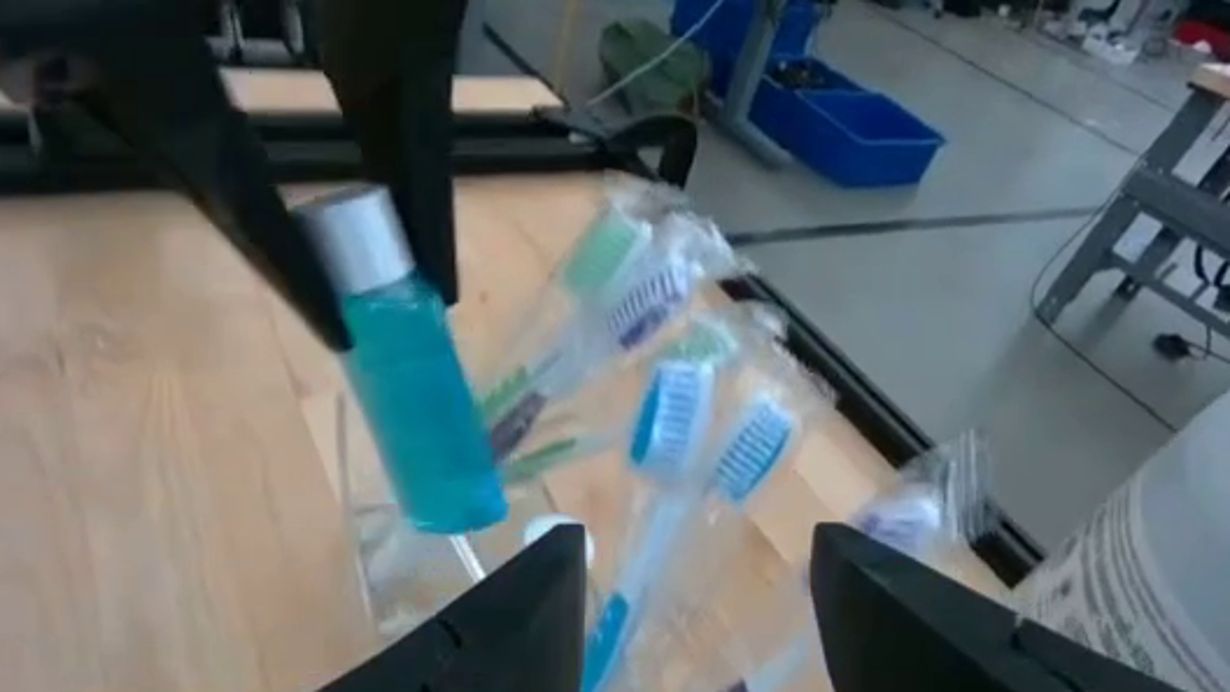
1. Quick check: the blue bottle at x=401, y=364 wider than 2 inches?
No.
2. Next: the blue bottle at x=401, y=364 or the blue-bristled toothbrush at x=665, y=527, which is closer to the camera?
The blue bottle.
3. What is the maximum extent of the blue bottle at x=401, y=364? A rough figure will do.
Around 4 inches.
